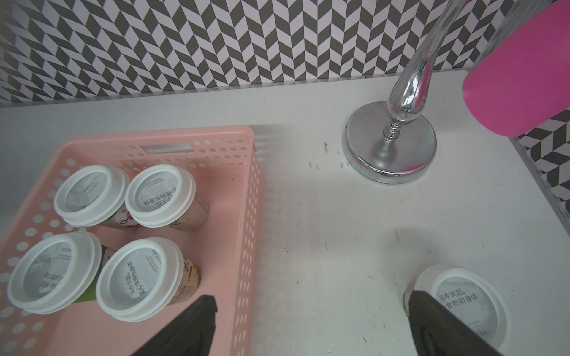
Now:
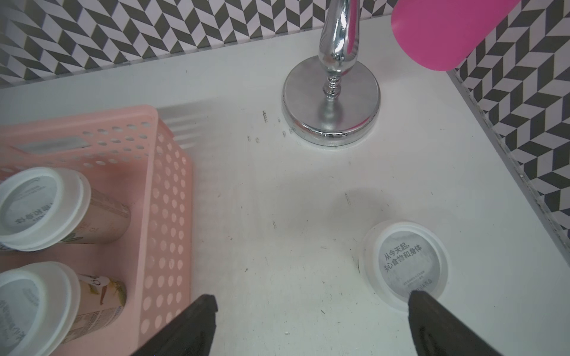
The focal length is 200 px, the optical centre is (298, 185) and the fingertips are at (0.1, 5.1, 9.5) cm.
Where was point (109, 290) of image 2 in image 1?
[193, 270]
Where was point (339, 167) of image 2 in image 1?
[391, 203]
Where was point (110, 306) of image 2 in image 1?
[192, 284]
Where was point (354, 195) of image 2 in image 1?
[403, 233]
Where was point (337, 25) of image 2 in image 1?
[409, 84]
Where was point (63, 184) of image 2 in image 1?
[182, 180]
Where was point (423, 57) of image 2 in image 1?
[492, 124]
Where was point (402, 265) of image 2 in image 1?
[456, 309]
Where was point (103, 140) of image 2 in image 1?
[204, 149]
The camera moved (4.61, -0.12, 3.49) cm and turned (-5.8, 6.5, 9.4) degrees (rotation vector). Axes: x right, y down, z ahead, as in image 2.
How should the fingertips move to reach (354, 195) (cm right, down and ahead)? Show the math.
Match in image 1: (403, 233)
Lens distortion: small
Corrected for the turn = (403, 233) rotated by (5.8, -6.5, -9.4) degrees = (379, 195)
Parallax in x = 379 - 354 = 25 px
Pixels from centre = 379 - 298 = 81 px
Depth = (focal length · move right - pixels from centre · move ahead) / parallax = (200 · 4.61 - 81 · 3.49) / 25 = (922 - 282.69) / 25 = 639.31 / 25 = 25.6 cm
Right of the camera = (x - centre x) · depth / focal length = (354 - 298) · 25.6 / 200 = 7.2 cm
Down from the camera = (y - centre y) · depth / focal length = (195 - 185) · 25.6 / 200 = 1.3 cm
Offset = (right, down, depth) - fingertips = (7.2, 1.3, 25.6) - (0.1, 5.1, 9.5) = (7.1, -3.8, 16.1) cm
Is that point where the fingertips would close? no
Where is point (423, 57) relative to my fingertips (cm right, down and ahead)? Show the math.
Match in image 1: (492, 124)
Lens distortion: small, but non-square pixels can throw off triangulation
Depth ≈ 17.8 cm
Right of the camera ≈ 11.1 cm
Down from the camera ≈ -10.8 cm
Offset = (right, down, depth) - fingertips = (11.1, -10.8, 17.8) - (0.1, 5.1, 9.5) = (11.0, -15.9, 8.3) cm
Is that point where the fingertips would close? no
